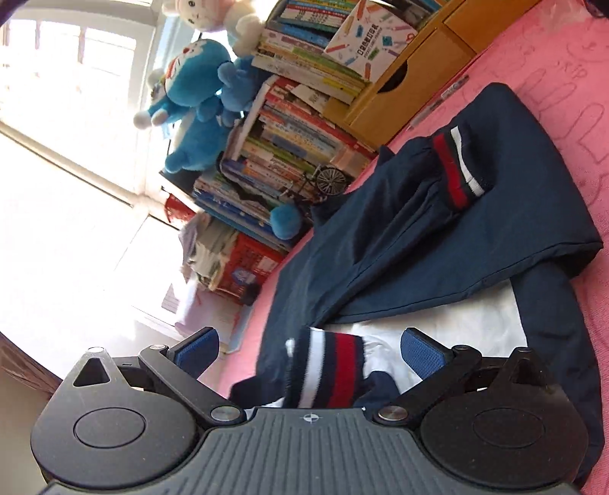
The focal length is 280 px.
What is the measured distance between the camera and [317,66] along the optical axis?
454mm

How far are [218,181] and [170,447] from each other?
652 mm

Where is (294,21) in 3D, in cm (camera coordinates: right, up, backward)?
(-3.2, 45.8, -39.8)

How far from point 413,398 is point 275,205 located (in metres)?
0.60

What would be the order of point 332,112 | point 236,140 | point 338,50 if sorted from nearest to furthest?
point 338,50, point 332,112, point 236,140

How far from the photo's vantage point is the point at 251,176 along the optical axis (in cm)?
60.5

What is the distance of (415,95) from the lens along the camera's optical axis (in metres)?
0.43

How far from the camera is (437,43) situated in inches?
14.03

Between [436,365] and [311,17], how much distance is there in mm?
581

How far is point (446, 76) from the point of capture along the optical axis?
0.39 m

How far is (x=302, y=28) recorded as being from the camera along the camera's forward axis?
409 millimetres

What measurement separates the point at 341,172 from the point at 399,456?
562 mm

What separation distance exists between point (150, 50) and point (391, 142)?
95.8cm

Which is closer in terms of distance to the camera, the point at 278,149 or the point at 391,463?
the point at 391,463

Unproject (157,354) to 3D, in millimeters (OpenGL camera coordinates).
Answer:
(-50, -30, -81)

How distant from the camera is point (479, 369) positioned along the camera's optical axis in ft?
0.23

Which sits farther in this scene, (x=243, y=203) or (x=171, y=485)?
(x=243, y=203)

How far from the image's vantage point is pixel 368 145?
52.0cm

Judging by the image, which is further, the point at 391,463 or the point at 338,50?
the point at 338,50

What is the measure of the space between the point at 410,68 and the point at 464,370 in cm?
53.0

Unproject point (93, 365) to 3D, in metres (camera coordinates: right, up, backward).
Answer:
(-0.068, -0.032, -0.065)

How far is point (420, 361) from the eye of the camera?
10.3 cm

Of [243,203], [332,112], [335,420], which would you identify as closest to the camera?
[335,420]
